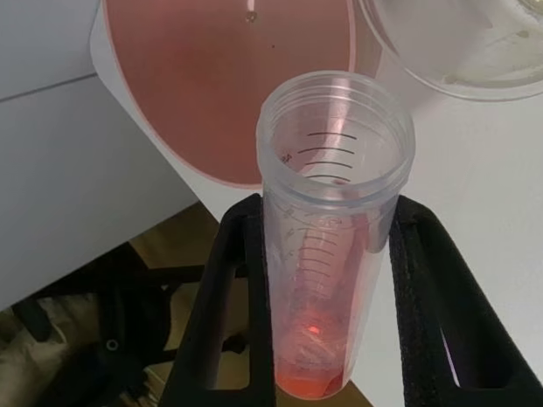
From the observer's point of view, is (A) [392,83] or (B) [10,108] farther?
(B) [10,108]

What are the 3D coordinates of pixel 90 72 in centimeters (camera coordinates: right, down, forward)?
(-14.7, -10.6, 46.8)

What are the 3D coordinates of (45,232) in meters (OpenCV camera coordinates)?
(-0.253, 0.034, 0.638)

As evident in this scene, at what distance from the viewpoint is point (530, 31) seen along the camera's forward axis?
0.805 ft

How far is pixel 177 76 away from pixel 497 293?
0.704 ft

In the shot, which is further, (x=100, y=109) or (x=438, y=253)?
(x=100, y=109)

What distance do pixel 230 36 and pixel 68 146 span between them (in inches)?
10.46

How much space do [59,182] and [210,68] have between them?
1.012 feet

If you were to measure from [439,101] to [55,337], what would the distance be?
35.10 inches

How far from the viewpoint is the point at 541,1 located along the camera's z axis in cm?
23.7

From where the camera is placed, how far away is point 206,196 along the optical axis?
433 millimetres

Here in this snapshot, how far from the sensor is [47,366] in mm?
978

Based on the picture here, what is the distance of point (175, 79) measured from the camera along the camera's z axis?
32.0 cm

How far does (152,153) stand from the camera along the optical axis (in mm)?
682

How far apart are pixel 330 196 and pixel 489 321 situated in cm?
3.7

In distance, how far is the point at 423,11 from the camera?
0.275m

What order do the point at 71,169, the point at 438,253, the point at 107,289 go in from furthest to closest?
1. the point at 107,289
2. the point at 71,169
3. the point at 438,253

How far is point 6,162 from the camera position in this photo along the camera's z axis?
475 millimetres

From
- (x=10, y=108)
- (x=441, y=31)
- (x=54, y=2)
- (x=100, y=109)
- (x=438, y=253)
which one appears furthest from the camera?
(x=100, y=109)

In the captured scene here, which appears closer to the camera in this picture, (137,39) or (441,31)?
(441,31)

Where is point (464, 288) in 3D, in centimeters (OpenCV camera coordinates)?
(3.3, 1.5, 9.6)

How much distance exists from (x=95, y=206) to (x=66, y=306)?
0.431 metres

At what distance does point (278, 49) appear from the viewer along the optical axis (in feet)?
1.049
